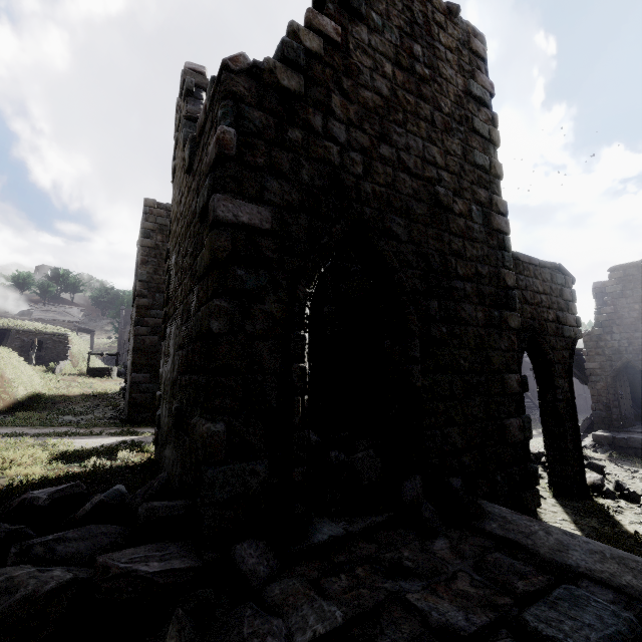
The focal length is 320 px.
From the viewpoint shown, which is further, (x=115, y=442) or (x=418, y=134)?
(x=115, y=442)

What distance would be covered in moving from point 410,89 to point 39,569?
26.2ft

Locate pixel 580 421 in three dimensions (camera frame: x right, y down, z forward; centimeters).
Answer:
(2734, 1063, 3384)

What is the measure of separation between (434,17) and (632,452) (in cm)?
2146

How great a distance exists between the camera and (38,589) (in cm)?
231

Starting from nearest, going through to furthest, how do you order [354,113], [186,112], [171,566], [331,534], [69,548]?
[171,566] < [69,548] < [331,534] < [354,113] < [186,112]

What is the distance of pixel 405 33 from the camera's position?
236 inches

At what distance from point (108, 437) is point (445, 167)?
11.5m

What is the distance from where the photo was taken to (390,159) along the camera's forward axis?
5.26 m

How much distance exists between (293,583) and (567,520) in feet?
24.2

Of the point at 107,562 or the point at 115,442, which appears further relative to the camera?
the point at 115,442

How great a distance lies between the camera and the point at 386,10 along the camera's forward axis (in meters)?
5.79

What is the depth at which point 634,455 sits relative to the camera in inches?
651

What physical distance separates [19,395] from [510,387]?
67.5ft

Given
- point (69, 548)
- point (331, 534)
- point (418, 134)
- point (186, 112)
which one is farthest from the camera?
point (186, 112)

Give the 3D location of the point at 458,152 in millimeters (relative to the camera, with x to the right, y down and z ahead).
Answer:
(2722, -3316, 6336)

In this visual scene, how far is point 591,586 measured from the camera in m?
2.88

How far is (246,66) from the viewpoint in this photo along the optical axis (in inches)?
160

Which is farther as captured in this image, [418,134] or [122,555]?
[418,134]

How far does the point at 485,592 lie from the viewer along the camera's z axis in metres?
2.82

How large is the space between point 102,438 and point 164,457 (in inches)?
184

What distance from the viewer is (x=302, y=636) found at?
7.68 ft

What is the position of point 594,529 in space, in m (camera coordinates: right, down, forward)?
(5.80, 4.42, 6.81)
